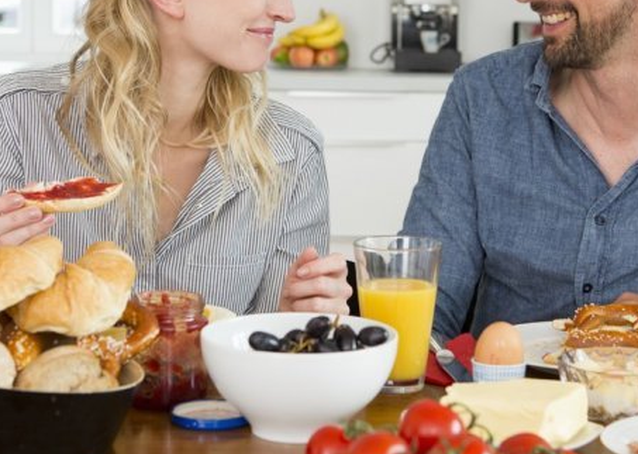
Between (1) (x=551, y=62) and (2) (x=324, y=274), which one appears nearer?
(2) (x=324, y=274)

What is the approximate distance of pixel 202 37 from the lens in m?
2.18

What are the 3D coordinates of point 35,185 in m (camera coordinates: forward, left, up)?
(1.66, 0.32, 0.05)

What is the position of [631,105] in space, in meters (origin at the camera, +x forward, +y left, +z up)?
(2.17, -0.48, 0.18)

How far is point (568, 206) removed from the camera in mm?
2136

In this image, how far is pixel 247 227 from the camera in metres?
2.16

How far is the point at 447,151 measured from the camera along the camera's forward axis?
223 cm

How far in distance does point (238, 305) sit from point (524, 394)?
3.12 ft

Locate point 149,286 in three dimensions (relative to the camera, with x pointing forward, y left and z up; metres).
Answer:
(2.09, 0.24, -0.09)

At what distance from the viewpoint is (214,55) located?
2.18 meters

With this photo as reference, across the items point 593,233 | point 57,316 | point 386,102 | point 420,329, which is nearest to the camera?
point 57,316

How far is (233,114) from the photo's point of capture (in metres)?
2.20

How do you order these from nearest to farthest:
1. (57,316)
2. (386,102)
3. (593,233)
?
1. (57,316)
2. (593,233)
3. (386,102)

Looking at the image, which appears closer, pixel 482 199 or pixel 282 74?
pixel 482 199

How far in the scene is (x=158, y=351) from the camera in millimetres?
1465

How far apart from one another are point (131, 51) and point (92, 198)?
613 mm

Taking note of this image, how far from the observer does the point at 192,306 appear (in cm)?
148

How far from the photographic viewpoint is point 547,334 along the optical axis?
5.67 ft

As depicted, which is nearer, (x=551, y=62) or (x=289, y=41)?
(x=551, y=62)

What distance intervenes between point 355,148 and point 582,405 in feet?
8.96

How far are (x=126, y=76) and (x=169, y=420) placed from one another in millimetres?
823

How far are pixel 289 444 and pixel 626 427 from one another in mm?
314

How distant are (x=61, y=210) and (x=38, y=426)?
0.39m
